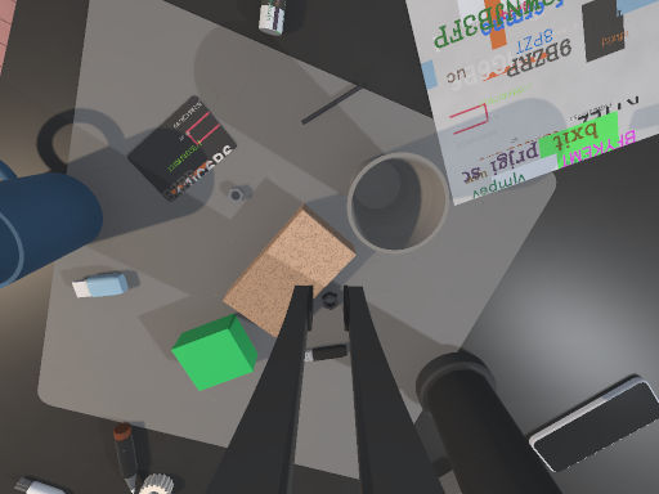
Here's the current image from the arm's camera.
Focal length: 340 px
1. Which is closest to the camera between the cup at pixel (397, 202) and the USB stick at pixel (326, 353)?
cup
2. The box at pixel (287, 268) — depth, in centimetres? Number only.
31.7
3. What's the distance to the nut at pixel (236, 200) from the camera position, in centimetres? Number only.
31.5
